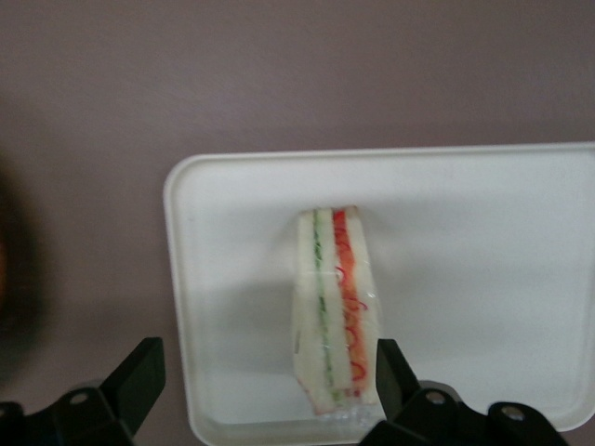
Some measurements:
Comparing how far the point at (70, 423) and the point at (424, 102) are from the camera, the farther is the point at (424, 102).
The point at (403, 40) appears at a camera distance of 0.28 metres.
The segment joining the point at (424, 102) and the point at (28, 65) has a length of 0.30 metres.
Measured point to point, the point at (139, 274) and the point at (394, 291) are 0.22 metres apart.
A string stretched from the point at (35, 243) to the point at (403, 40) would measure 0.34 metres.
